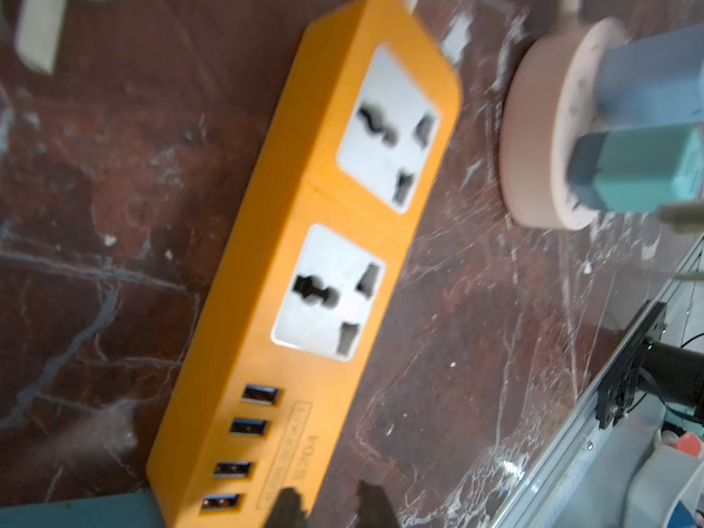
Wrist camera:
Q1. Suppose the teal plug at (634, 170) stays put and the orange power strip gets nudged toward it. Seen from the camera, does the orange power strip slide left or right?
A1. Right

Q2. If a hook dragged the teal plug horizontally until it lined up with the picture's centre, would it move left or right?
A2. Left

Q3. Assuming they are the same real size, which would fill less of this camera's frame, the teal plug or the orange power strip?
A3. The teal plug

